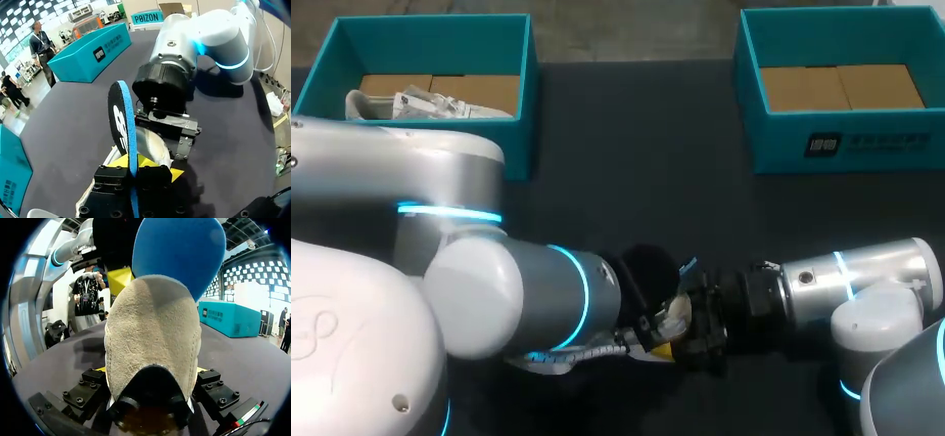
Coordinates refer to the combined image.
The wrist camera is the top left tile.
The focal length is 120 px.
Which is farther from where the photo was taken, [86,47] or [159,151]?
[86,47]

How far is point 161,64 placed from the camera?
0.125 meters

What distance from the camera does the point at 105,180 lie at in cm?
7.1

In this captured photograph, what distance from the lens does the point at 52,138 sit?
0.900ft

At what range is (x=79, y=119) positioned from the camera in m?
0.301

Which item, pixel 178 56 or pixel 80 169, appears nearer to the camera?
pixel 178 56

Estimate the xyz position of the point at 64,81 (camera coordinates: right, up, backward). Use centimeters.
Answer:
(-42.0, 14.8, -48.8)

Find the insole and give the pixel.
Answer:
(122, 118)

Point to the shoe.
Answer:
(151, 143)

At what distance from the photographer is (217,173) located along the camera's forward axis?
16.0cm

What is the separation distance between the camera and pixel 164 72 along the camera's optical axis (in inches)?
4.74

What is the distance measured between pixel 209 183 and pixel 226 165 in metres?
0.048

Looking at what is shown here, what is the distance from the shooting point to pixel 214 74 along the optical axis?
315mm

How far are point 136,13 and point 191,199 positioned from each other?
168.7cm

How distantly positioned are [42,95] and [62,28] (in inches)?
228.79

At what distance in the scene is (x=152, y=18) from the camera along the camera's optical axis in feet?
3.636

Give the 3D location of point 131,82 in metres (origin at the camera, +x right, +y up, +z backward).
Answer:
(-0.041, 0.085, -0.357)

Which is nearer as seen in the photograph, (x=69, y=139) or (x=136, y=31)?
(x=69, y=139)
